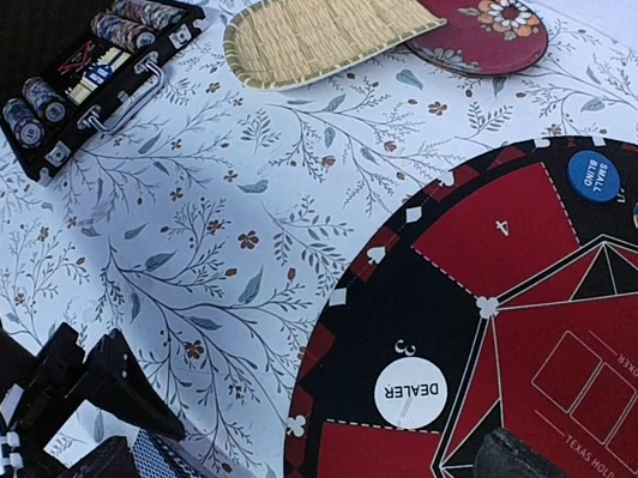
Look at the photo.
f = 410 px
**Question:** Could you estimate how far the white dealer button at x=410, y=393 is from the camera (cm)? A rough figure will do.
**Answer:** 24 centimetres

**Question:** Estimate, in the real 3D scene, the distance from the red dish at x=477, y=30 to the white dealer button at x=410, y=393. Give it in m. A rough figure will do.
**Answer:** 0.35 metres

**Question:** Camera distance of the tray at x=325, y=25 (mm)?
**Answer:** 405 millimetres

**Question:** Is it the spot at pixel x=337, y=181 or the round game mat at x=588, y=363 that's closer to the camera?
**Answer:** the round game mat at x=588, y=363

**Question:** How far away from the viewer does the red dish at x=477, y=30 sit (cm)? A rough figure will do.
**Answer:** 37 centimetres

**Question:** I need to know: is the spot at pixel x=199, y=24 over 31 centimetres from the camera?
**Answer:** yes

